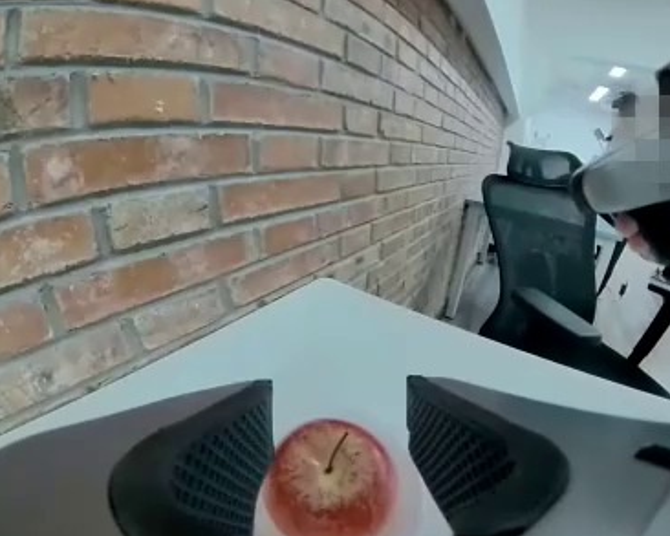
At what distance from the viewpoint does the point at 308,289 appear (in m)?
0.444

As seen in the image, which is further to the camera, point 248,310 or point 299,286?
point 299,286

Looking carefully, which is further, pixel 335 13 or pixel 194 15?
pixel 335 13

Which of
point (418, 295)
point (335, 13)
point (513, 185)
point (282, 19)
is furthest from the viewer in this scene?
point (418, 295)

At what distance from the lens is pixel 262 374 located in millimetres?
284

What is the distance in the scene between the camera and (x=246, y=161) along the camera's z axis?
308 millimetres

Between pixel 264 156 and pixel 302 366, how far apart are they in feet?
0.842

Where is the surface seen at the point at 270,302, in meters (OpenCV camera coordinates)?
(-0.097, 0.052, 0.407)

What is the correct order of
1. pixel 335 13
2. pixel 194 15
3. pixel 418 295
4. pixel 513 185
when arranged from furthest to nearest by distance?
pixel 418 295, pixel 513 185, pixel 335 13, pixel 194 15

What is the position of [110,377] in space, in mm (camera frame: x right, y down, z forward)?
(-235, 117, 237)

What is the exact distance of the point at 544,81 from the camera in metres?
2.040

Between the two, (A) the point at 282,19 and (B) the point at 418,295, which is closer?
(A) the point at 282,19

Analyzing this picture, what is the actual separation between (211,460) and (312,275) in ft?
1.326

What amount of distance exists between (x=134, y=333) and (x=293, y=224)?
251 millimetres

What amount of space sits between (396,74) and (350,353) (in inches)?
22.03

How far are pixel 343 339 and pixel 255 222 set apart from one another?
18.6cm

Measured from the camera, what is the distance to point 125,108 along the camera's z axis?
0.188 meters

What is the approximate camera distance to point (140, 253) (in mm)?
240

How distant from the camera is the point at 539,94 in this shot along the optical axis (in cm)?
210.1

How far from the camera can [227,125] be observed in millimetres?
274

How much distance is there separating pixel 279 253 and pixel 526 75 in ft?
9.996

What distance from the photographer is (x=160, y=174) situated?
0.235 meters

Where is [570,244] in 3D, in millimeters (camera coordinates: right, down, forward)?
(830, -77, 790)
